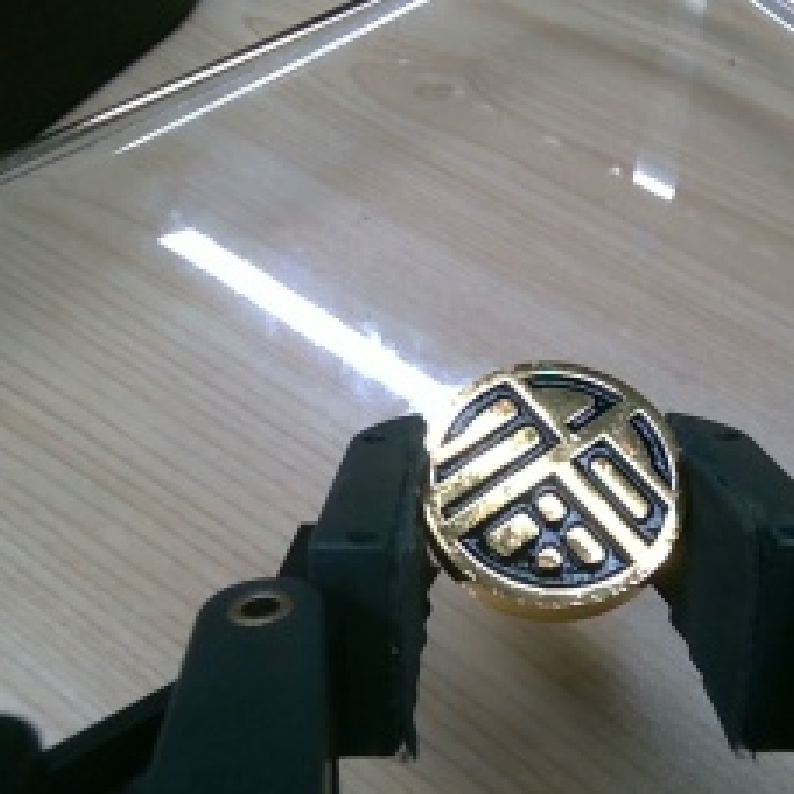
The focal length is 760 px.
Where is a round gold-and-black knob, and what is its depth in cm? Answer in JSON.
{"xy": [550, 487], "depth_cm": 8.6}
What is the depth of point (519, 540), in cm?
8.3
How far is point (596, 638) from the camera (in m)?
0.129
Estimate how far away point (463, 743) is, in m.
0.121
